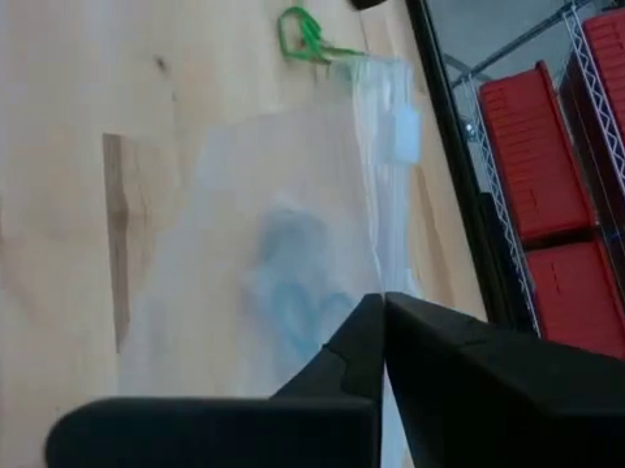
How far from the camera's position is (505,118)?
1302 mm

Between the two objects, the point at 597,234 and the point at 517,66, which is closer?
the point at 597,234

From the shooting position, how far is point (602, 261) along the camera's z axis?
1.131 m

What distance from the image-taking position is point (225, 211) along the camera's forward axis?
28.5cm

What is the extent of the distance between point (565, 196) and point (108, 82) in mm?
1275

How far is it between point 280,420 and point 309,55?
0.391 metres

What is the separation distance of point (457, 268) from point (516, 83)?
3.716 ft

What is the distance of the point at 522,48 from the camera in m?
1.310

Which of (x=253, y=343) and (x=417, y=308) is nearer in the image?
(x=417, y=308)

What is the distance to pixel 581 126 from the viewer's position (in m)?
1.155

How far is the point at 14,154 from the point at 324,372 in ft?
0.743

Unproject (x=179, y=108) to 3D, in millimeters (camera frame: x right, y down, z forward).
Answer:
(-88, -83, 287)

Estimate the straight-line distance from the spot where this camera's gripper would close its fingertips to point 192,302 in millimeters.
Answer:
172

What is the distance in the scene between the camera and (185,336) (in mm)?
246

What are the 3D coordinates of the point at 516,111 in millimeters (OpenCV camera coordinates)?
(646, -390, 1290)

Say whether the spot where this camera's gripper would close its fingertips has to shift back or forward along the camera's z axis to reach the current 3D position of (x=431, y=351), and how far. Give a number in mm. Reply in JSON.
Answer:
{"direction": "back", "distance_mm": 35}

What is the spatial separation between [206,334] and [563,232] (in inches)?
48.92

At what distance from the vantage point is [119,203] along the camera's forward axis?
245mm

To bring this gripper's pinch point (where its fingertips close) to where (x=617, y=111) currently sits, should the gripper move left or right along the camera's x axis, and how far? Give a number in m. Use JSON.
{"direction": "right", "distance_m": 0.771}

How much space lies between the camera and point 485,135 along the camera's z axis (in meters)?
1.337

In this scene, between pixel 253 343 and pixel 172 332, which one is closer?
pixel 172 332

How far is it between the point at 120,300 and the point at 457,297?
1.018 feet

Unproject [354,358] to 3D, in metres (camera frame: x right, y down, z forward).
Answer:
(0.007, 0.021, 0.070)

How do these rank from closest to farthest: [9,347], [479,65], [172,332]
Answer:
[9,347]
[172,332]
[479,65]

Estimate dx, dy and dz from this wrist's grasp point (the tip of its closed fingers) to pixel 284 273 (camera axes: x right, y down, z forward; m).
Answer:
(-0.037, 0.008, 0.185)

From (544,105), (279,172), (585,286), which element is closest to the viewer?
(279,172)

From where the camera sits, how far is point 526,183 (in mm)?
1245
